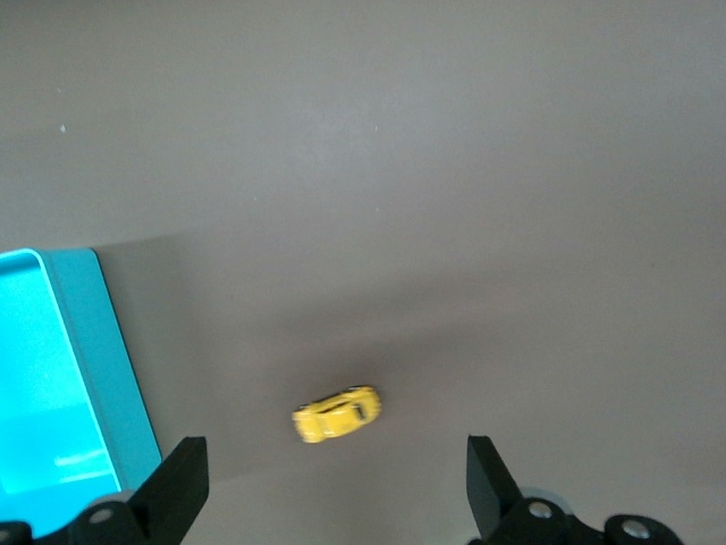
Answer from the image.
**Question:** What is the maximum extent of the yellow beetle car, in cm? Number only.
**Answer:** 11.1

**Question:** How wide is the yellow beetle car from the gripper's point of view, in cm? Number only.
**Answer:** 4.9

